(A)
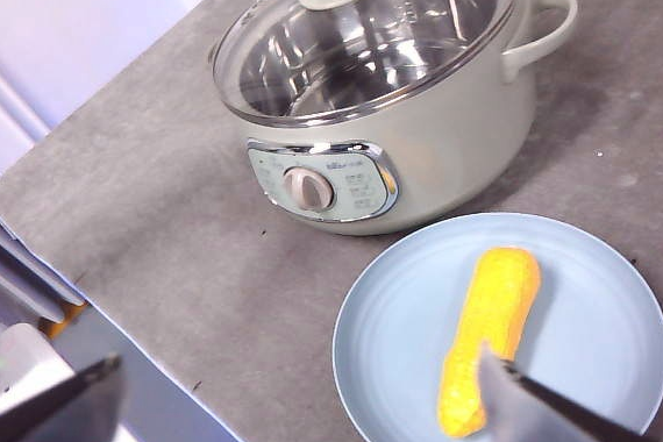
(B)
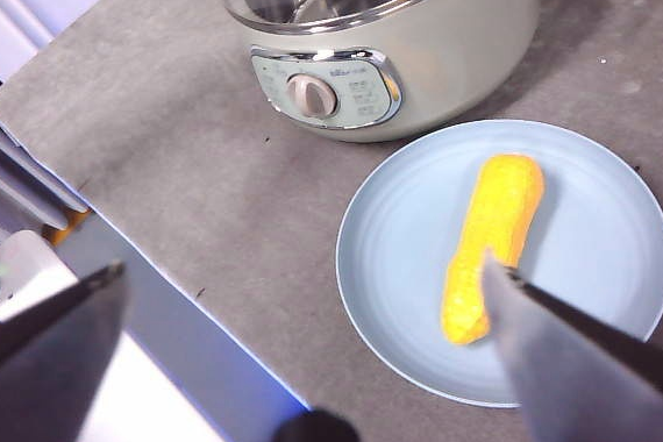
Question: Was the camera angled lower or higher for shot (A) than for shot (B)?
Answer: Higher.

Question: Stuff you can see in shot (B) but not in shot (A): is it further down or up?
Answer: Down.

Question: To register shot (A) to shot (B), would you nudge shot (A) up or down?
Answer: Up.

